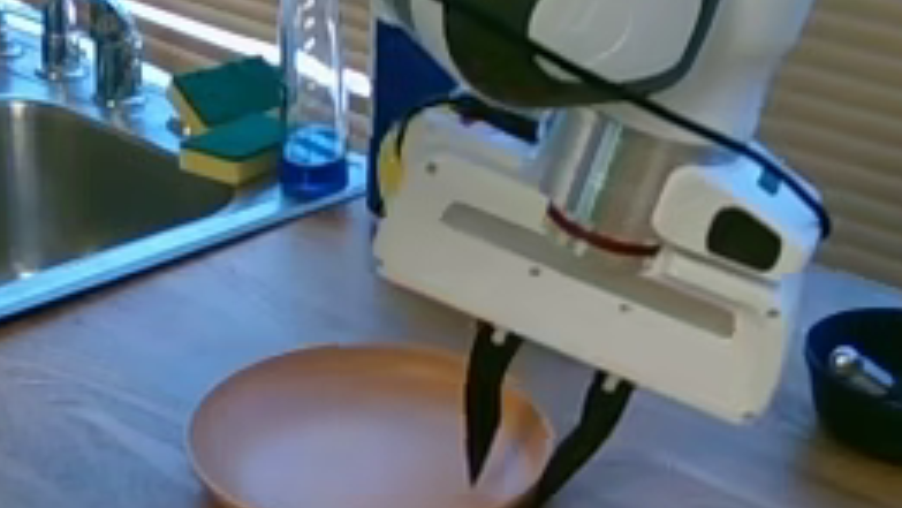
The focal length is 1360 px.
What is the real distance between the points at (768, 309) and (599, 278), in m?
0.076
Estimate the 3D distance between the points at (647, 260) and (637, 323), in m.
0.032
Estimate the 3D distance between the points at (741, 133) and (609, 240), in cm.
6.9
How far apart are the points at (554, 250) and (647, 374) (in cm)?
7.1
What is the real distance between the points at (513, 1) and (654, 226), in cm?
13.9
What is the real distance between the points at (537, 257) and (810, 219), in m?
0.118
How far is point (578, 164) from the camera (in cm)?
56.2
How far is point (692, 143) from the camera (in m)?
0.546
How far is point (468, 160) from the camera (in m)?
0.608
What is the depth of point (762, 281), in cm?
57.1
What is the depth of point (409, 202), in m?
0.629
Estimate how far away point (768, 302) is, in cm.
57.3
